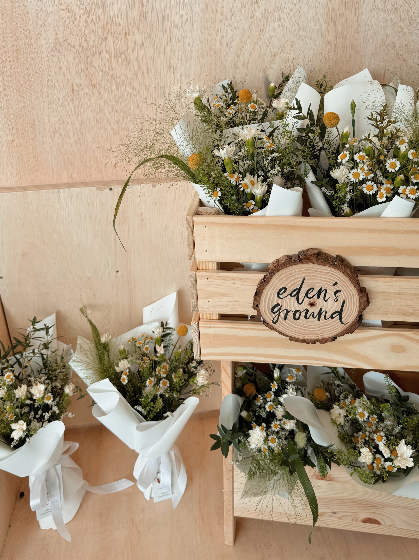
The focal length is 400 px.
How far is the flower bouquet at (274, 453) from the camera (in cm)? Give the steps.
Endpoints: (302, 366), (251, 495)
True span ≈ 31.0 cm
Apparent span = √((302 − 251)² + (495 − 366)²) = 139 px
Depth = focal length × true span / apparent span = 400 × 31.0 / 139 = 89.2 cm
